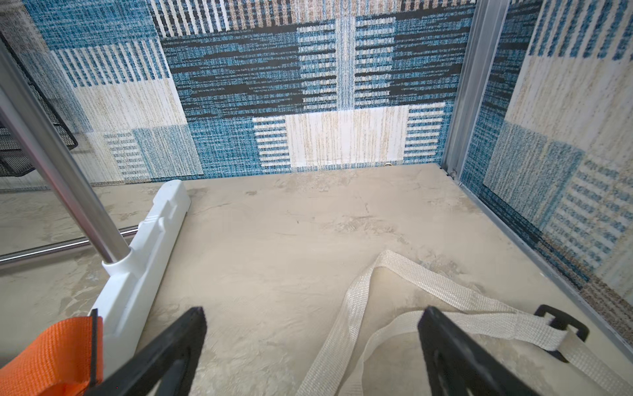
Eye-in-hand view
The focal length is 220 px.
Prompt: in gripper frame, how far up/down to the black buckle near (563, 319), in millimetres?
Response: Down by 69 millimetres

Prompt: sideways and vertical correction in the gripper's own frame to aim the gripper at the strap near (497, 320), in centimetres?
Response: Right by 16.8 centimetres, down by 9.8 centimetres

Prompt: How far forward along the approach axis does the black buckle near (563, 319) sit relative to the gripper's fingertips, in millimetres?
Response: ~53 millimetres

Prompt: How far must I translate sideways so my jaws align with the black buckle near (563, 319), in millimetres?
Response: Right by 194 millimetres

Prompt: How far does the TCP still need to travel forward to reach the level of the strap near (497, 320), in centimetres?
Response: ~7.3 centimetres

